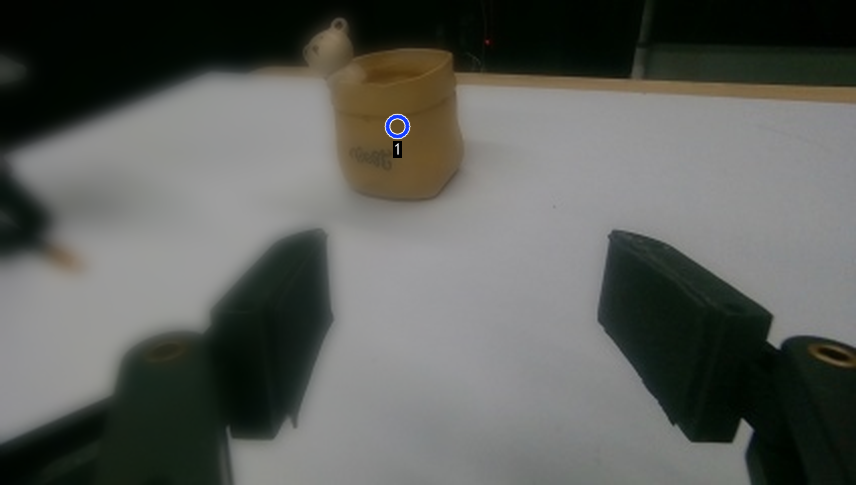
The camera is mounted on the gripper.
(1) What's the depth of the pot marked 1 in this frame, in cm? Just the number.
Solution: 25.1
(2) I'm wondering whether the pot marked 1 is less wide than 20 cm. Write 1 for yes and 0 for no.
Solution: 1
